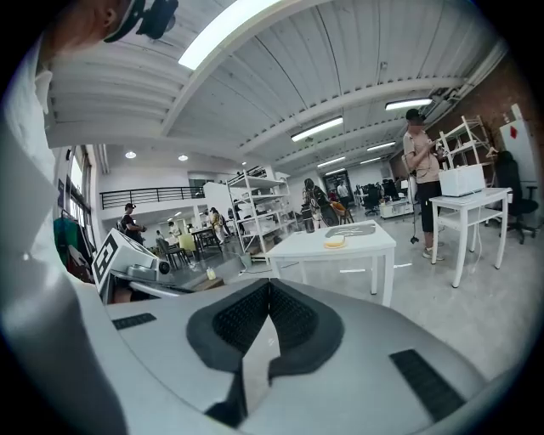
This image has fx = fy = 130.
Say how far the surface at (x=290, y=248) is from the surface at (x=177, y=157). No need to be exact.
Roughly 785 cm.
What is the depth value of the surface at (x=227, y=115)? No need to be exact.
Roughly 198 cm.
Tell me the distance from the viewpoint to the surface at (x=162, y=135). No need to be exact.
Roughly 156 cm.
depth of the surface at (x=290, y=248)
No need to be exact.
Roughly 93 cm.
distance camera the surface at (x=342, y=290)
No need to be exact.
Roughly 125 cm.
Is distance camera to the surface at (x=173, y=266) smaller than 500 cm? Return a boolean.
True
